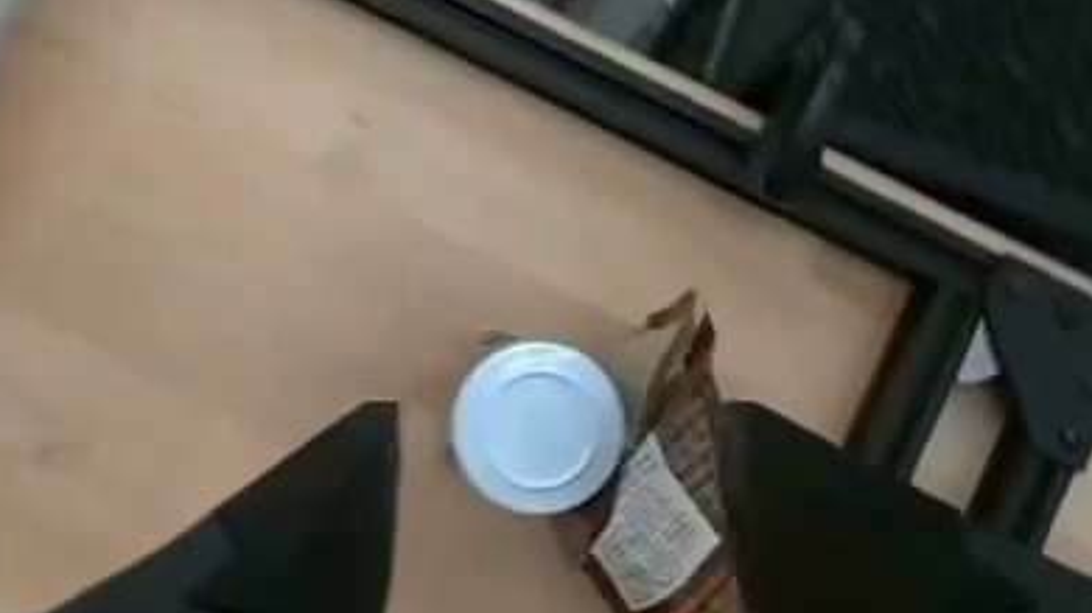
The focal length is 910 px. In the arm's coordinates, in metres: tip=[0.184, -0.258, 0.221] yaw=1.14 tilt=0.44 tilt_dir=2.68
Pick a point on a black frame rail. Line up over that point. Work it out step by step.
Black frame rail: pixel (1062, 334)
Where the gripper would land: (504, 387)
Error right in the picture ≈ 0.208 m
Error up in the picture ≈ 0.015 m
Picture right, in the arm's axes = (cos(yaw), sin(yaw)) = (cos(1.14), sin(1.14)) = (0.418, 0.909)
Picture up, in the arm's axes = (-sin(yaw), cos(yaw)) = (-0.909, 0.418)
Move = error right × picture right + error up × picture up = 0.208 × (0.418, 0.909) + 0.015 × (-0.909, 0.418) = (0.073, 0.195) m
Target = tip + move = (0.184, -0.258) + (0.073, 0.195) = (0.257, -0.063) m
Distance to move = √(0.073² + 0.195²) = 0.208 m
Already lined up (within 0.02 m)? 0.208 ≥ 0.02, so no
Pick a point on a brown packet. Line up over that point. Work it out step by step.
Brown packet: pixel (645, 536)
Where the gripper would land: (504, 387)
Error right in the picture ≈ 0.048 m
Error up in the picture ≈ -0.050 m
Picture right, in the arm's axes = (cos(yaw), sin(yaw)) = (cos(1.14), sin(1.14)) = (0.418, 0.909)
Picture up, in the arm's axes = (-sin(yaw), cos(yaw)) = (-0.909, 0.418)
Move = error right × picture right + error up × picture up = 0.048 × (0.418, 0.909) + (-0.050) × (-0.909, 0.418) = (0.066, 0.023) m
Target = tip + move = (0.184, -0.258) + (0.066, 0.023) = (0.250, -0.235) m
Distance to move = √(0.066² + 0.023²) = 0.070 m
Already lined up (within 0.02 m)? 0.070 ≥ 0.02, so no
